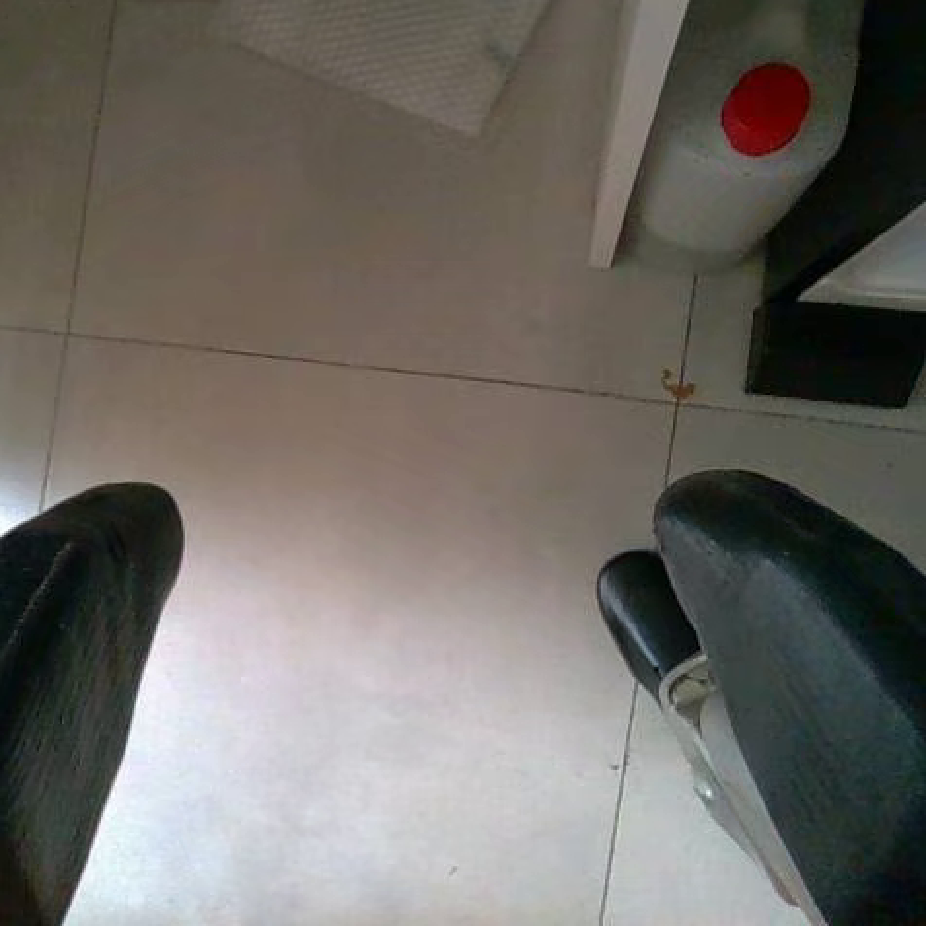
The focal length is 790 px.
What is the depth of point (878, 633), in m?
0.06
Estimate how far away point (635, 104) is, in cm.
38.0
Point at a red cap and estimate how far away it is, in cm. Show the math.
Location: (757, 129)
Opposite edges: (731, 92), (803, 127)
Apparent span = sqrt((803 - 731)**2 + (127 - 92)**2) = 80 px
Actual span ~ 4.2 cm
Distance from the camera = focal length * actual span / apparent span = 790 * 4.2 / 80 = 41.5 cm
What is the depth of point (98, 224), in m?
0.69
